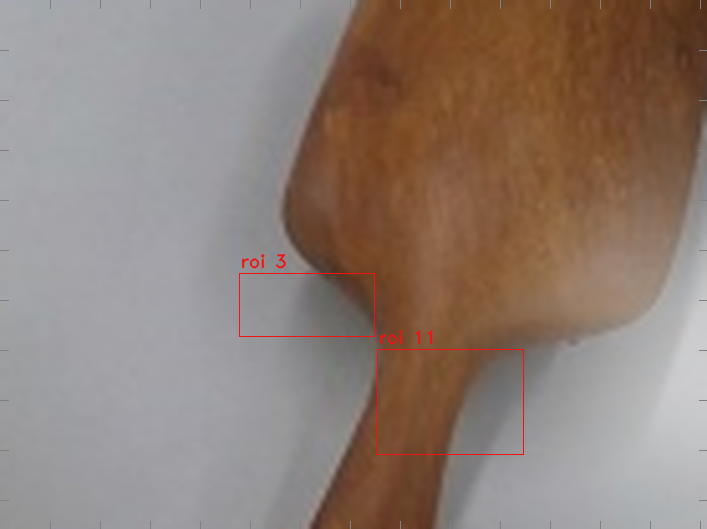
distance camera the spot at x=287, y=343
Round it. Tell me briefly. Along the camera's viewing axis, the spot at x=287, y=343 is 26 centimeters out.
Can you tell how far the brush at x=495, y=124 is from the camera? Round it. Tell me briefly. The distance between the lens and the brush at x=495, y=124 is 24 centimeters.
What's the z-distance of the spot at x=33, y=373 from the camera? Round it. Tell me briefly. The spot at x=33, y=373 appears at a camera distance of 25 centimeters.
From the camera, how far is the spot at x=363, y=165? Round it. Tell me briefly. The depth of the spot at x=363, y=165 is 24 centimeters.
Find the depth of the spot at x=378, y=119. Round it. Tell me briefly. In this image, the depth of the spot at x=378, y=119 is roughly 25 centimeters.
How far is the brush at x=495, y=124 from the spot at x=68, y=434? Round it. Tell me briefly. The brush at x=495, y=124 and the spot at x=68, y=434 are 11 centimeters apart.
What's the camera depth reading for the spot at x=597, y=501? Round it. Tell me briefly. The spot at x=597, y=501 appears at a camera distance of 23 centimeters.
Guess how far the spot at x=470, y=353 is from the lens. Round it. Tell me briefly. The range from the camera to the spot at x=470, y=353 is 22 centimeters.
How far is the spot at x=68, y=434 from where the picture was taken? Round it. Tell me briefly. The spot at x=68, y=434 has a depth from the camera of 24 centimeters.
